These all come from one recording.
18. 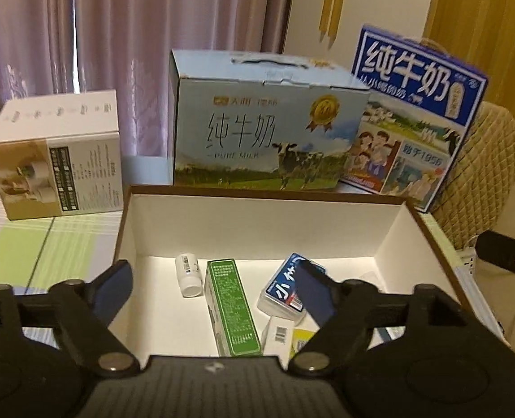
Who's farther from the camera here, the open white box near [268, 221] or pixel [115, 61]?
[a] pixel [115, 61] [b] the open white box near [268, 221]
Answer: a
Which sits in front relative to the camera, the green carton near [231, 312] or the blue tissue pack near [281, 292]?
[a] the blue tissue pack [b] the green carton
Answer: b
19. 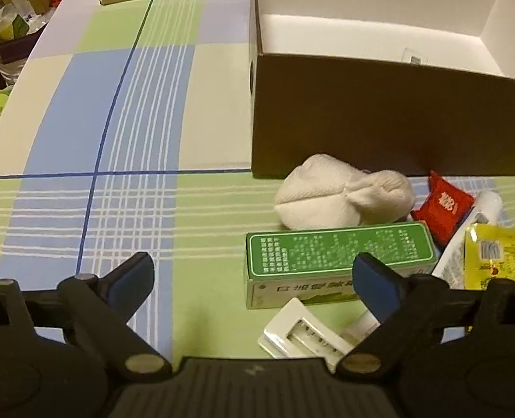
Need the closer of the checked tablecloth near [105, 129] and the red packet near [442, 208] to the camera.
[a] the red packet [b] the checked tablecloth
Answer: a
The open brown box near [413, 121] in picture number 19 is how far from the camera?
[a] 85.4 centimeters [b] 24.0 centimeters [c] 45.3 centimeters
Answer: b
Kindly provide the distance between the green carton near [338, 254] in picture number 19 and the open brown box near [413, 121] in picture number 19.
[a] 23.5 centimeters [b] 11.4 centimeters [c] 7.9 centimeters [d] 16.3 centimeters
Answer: b
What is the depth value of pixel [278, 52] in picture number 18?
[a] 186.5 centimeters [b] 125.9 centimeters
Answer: b
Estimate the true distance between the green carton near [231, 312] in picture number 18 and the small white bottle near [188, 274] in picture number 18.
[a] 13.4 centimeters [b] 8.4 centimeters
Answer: b
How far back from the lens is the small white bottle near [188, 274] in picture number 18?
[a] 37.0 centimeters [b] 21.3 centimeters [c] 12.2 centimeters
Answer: a
